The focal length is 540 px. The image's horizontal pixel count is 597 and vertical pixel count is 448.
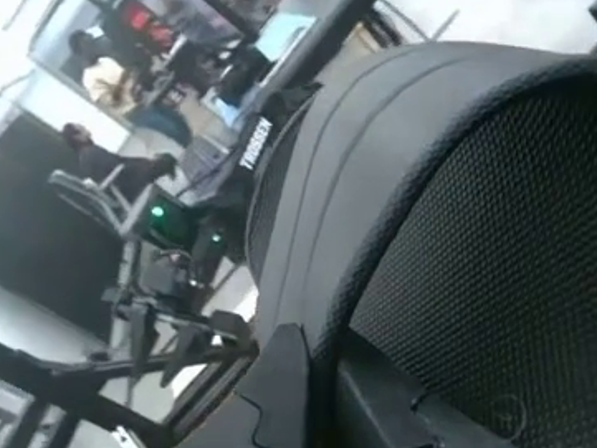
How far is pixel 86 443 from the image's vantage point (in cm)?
88.1

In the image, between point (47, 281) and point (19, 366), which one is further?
point (47, 281)

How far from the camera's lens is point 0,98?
398.6cm

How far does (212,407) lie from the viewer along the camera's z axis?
82.0cm

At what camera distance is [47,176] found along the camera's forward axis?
4.235m

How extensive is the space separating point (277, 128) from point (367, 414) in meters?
0.757

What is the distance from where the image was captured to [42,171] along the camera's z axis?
4230mm

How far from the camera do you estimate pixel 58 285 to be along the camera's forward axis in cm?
392.3

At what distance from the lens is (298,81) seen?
1.097 meters

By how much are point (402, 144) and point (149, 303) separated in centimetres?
58.5

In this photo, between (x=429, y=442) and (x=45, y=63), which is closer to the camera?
(x=429, y=442)

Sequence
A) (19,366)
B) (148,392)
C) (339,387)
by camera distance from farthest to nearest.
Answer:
1. (148,392)
2. (19,366)
3. (339,387)

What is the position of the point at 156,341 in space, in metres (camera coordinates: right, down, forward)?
(-0.177, 0.146, 0.648)

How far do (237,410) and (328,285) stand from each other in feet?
0.109

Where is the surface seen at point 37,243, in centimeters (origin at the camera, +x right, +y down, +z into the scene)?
(-199.8, 15.1, 394.2)

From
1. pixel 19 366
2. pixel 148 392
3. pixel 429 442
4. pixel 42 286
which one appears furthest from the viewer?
pixel 42 286

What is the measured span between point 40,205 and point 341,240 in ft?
14.768

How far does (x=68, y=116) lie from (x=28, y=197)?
2.360ft

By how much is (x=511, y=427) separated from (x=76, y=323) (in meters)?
4.208

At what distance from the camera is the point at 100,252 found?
14.111 feet

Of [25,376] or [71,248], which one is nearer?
[25,376]

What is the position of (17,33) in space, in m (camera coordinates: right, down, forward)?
(-2.066, -1.396, 3.842)

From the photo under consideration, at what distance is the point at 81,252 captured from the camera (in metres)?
4.181
